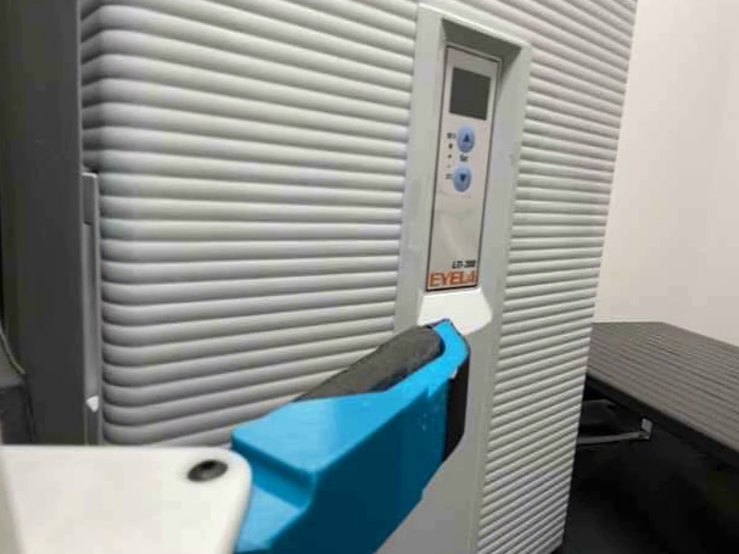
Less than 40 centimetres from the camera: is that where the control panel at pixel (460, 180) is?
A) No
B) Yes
B
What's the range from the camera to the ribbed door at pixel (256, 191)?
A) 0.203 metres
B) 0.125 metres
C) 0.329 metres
A
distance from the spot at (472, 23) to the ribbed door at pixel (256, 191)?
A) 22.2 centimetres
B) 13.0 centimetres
B
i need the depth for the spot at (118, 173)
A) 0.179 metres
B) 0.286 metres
A
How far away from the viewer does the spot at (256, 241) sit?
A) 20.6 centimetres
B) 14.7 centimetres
A
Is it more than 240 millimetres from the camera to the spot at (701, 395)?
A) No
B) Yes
B
